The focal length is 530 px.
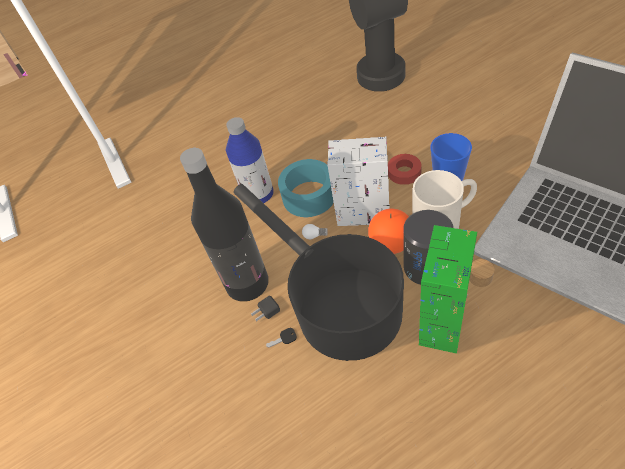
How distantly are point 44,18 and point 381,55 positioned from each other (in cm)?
110.0

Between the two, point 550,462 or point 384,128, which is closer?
point 550,462

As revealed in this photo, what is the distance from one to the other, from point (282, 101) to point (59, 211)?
0.528 metres

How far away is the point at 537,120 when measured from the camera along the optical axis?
105.3 cm

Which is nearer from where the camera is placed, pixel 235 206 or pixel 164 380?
pixel 235 206

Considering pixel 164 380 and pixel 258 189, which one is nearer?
pixel 164 380

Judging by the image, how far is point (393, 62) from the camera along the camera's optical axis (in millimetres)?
1155

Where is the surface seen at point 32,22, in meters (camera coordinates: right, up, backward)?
(-0.466, 0.353, -0.886)

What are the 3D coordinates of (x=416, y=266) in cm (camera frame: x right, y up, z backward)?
(16.1, -4.9, -82.3)

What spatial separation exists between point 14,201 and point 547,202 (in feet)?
3.452

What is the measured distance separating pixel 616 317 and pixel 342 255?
16.23 inches

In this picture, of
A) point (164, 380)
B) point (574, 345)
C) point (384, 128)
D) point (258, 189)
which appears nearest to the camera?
point (574, 345)

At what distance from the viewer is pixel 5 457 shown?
2.571 ft

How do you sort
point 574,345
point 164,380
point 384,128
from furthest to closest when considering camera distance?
point 384,128 > point 164,380 > point 574,345

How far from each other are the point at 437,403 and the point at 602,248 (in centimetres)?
36.9

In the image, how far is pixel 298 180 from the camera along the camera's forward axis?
102.7 cm

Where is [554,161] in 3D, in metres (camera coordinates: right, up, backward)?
(0.426, 0.128, -0.937)

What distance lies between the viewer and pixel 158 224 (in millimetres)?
1025

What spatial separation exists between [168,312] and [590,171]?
755 millimetres

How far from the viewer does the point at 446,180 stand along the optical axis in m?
0.891

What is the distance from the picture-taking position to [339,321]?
0.839m

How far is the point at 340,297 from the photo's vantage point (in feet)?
2.839

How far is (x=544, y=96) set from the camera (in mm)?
1092
